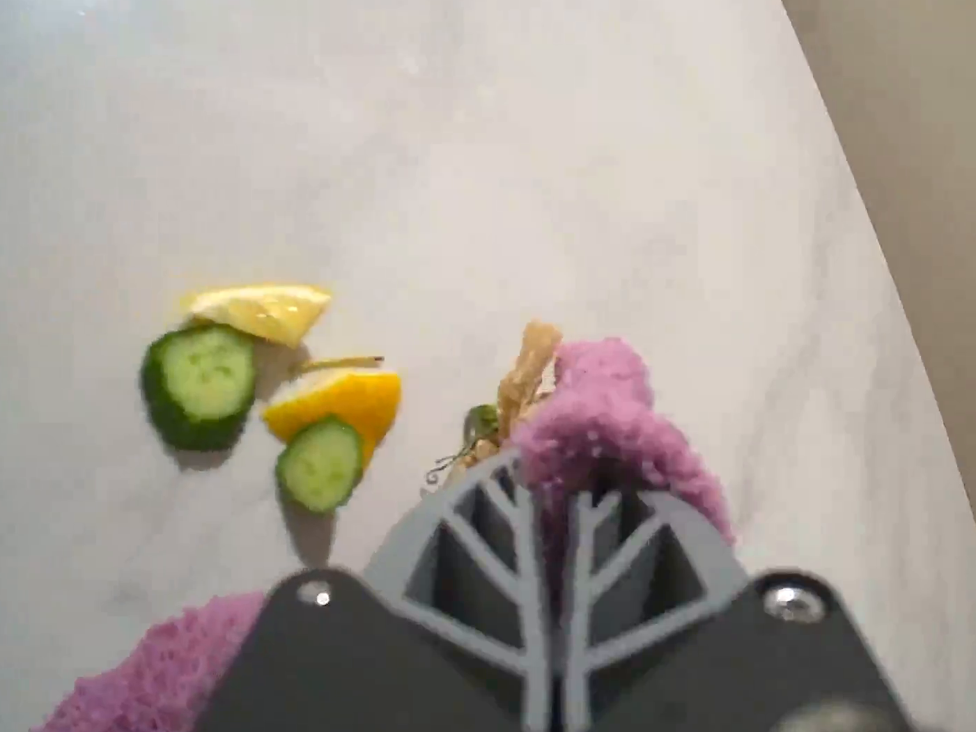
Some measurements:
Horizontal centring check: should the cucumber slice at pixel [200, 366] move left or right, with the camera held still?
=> right
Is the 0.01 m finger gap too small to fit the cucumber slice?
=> yep
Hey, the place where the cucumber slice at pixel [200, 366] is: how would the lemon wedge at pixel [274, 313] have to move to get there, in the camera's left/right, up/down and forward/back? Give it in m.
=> 0.011 to the left, 0.011 down and 0.016 back
